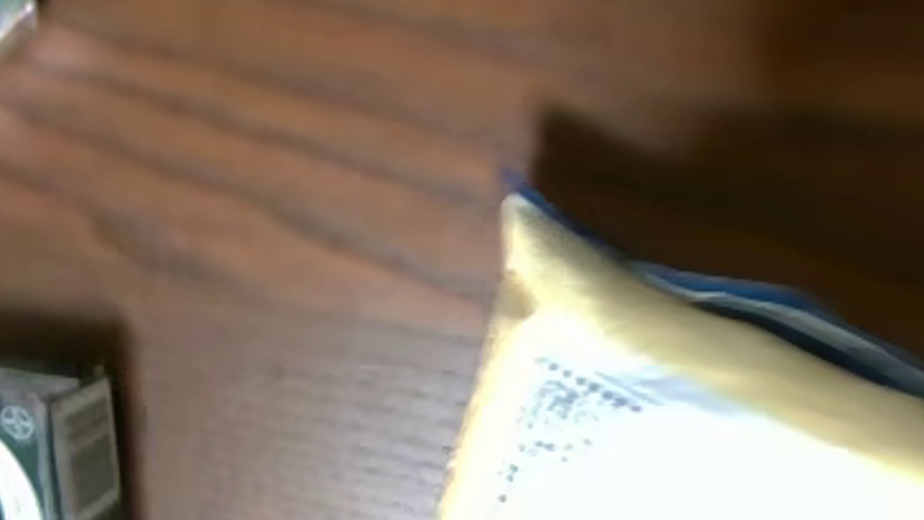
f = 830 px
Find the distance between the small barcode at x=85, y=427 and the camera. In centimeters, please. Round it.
18 centimeters
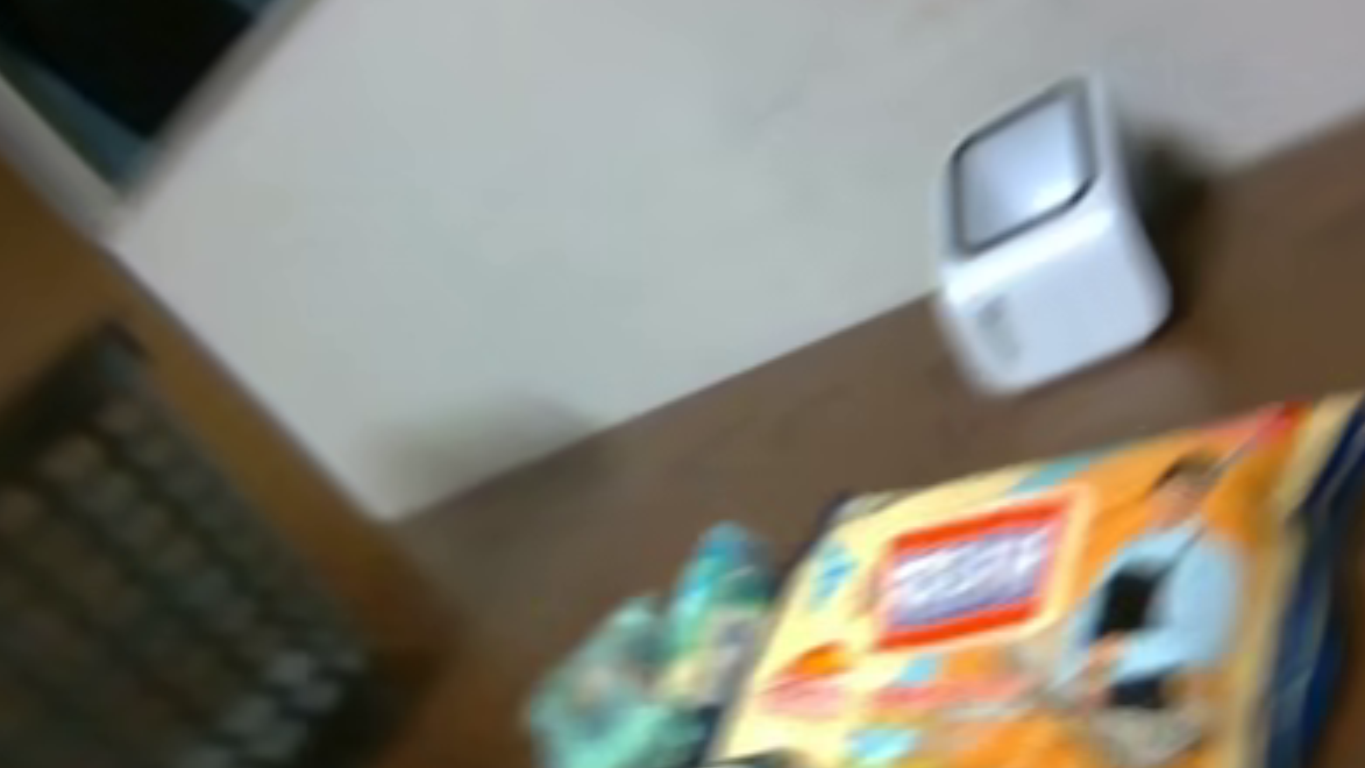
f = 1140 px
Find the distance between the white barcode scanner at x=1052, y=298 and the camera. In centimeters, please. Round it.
48 centimeters
